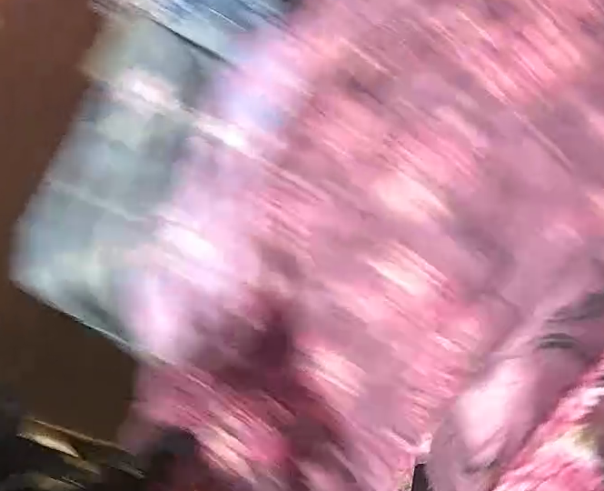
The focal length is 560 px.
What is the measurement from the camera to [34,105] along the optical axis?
917 millimetres

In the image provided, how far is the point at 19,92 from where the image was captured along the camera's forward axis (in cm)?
90.0

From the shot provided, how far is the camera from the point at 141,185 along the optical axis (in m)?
0.690

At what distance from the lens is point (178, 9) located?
855 mm

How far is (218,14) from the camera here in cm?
82.7

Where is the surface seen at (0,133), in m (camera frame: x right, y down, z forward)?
(-0.543, -0.212, 0.875)

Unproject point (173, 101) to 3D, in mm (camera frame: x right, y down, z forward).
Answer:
(-186, -200, 750)

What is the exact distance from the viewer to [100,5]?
99.6cm

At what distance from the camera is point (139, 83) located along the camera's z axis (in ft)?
2.717

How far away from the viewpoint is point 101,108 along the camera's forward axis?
85.2cm

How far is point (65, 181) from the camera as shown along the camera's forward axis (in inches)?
31.42

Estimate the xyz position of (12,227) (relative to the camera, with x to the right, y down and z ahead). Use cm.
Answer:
(-50.6, -4.9, 87.5)
